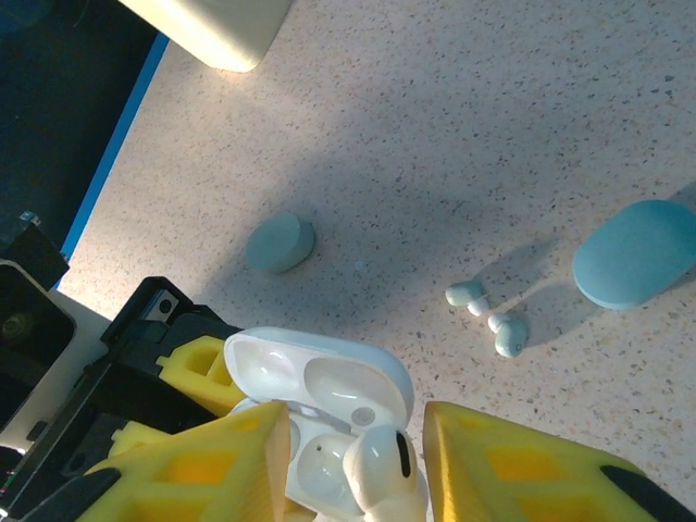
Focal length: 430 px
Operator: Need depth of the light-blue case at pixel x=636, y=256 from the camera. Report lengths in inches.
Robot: The camera is 8.0 in from the light-blue case at pixel x=636, y=256.
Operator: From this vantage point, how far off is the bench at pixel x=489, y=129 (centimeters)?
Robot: I'd say 29.1 cm.
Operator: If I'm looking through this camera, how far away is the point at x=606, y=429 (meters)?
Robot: Roughly 0.213 m from the viewpoint.
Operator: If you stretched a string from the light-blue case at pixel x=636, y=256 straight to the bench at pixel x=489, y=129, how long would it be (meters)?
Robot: About 0.131 m, straight-line.
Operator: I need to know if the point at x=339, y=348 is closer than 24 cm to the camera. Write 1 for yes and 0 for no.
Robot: 1
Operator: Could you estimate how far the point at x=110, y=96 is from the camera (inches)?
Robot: Roughly 24.7 in.
